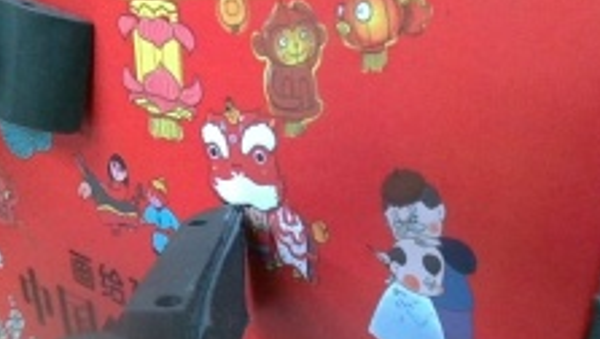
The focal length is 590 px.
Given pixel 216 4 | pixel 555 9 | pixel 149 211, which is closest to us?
pixel 555 9

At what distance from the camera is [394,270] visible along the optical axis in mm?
88

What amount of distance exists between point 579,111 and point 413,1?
27 millimetres

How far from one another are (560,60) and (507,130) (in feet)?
0.034

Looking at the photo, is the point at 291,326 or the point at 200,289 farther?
the point at 291,326

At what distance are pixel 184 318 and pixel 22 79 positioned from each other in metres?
0.067

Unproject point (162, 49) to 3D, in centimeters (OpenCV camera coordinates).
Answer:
(-2.3, -2.0, 10.3)

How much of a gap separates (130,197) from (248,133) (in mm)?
54

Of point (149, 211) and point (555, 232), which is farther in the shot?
point (149, 211)

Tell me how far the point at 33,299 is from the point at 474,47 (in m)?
0.175

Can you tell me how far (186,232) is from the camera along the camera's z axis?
9.4 cm

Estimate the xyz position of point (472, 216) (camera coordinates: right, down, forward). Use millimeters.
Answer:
(24, 6, 78)

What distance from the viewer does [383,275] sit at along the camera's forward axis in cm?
8.9

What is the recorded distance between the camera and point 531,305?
77mm

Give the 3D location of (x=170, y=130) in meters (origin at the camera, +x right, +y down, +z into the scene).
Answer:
(-0.024, -0.007, 0.111)

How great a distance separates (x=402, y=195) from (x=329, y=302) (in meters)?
0.025

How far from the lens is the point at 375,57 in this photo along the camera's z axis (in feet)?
0.262

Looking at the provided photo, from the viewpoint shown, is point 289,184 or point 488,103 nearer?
point 488,103

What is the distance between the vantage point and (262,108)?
0.094m

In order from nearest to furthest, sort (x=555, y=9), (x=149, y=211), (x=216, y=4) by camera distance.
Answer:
1. (x=555, y=9)
2. (x=216, y=4)
3. (x=149, y=211)

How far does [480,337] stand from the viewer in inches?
3.26

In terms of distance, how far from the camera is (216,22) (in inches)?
3.71

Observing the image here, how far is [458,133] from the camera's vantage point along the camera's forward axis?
76 millimetres
